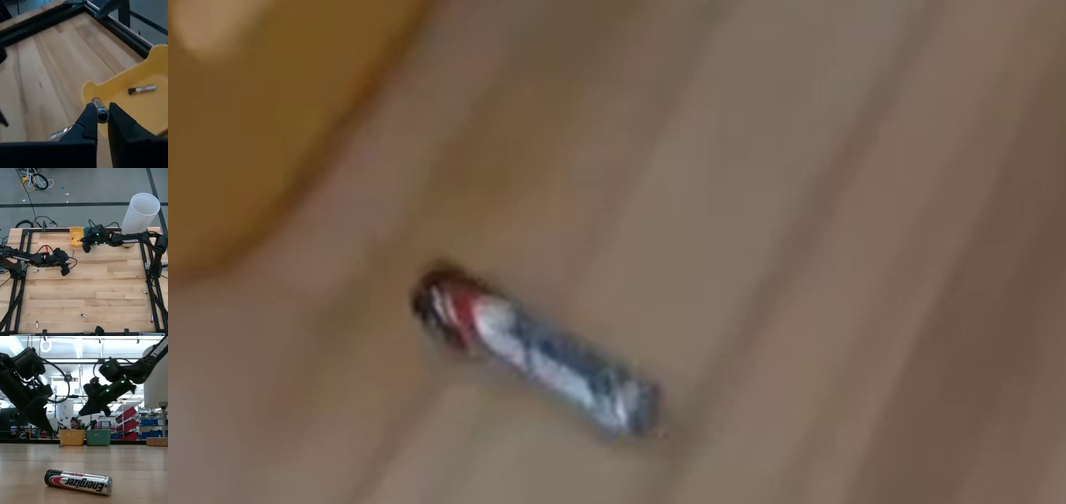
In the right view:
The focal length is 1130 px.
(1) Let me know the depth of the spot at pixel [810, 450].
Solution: 163 millimetres
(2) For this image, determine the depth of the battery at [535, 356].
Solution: 176 millimetres
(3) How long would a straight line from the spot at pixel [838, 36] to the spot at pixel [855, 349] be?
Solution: 61 millimetres
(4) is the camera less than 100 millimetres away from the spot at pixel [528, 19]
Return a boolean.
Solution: false
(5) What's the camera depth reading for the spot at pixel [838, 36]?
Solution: 201 millimetres
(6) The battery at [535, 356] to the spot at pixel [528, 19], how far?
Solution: 74 millimetres
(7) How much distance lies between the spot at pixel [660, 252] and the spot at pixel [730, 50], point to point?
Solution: 42 millimetres
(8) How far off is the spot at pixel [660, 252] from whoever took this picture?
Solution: 188 millimetres
